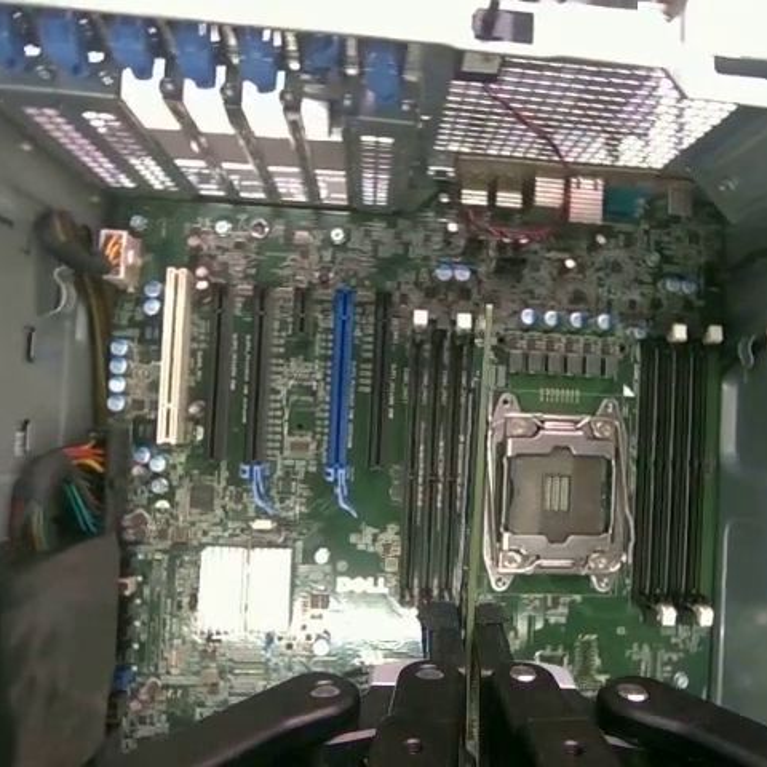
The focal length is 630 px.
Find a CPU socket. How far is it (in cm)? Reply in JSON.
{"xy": [555, 504], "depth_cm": 33.2}
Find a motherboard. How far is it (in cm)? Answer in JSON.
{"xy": [353, 392], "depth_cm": 32.6}
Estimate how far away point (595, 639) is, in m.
0.34
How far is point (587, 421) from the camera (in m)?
0.33
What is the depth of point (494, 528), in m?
0.33
